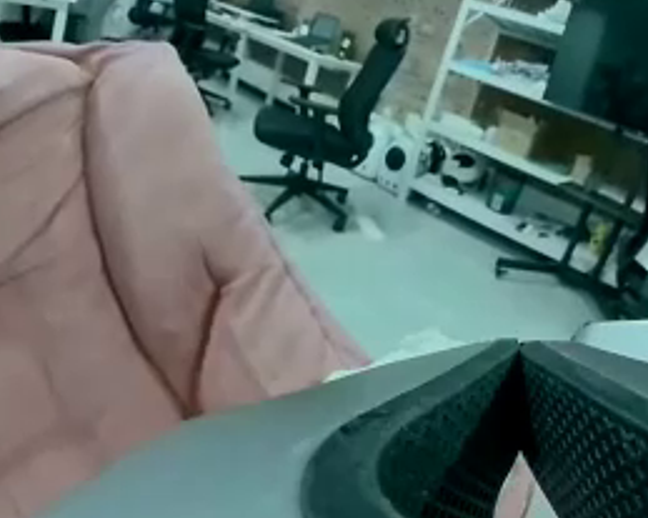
Give me the direct distance from the surface at (434, 266) to the surface at (509, 221). [metres] Digits only.
0.65
how much deeper in the frame is the surface at (401, 131) than the surface at (193, 304)
[metres] Digits only.
2.36
As seen in the photo, which lies farther from the camera: the surface at (534, 23) or the surface at (271, 253)?
surface at (534, 23)
